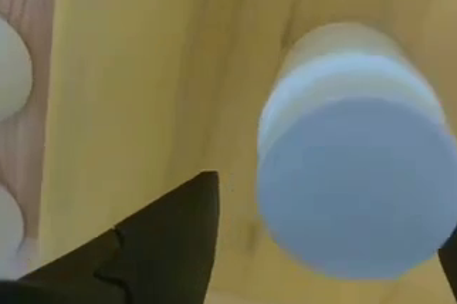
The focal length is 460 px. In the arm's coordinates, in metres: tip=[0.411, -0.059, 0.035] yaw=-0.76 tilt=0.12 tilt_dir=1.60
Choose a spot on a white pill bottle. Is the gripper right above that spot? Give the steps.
White pill bottle: pixel (358, 185)
Where the gripper would land: (325, 187)
Gap right in the picture ~ 0.005 m
Gap up in the picture ~ 0.014 m
Picture right, in the arm's axes = (cos(yaw), sin(yaw)) = (cos(-0.76), sin(-0.76)) = (0.725, -0.689)
Picture up, in the arm's axes = (-sin(yaw), cos(yaw)) = (0.689, 0.725)
Move = gap right * picture right + gap up * picture up = 0.005 * (0.725, -0.689) + 0.014 * (0.689, 0.725) = (0.013, 0.007) m
New position = tip + move = (0.411, -0.059) + (0.013, 0.007) = (0.424, -0.052) m
Length of the move = sqrt(0.013**2 + 0.007**2) = 0.015 m
Lined up (within 0.02 m)? 0.015 < 0.02, so yes
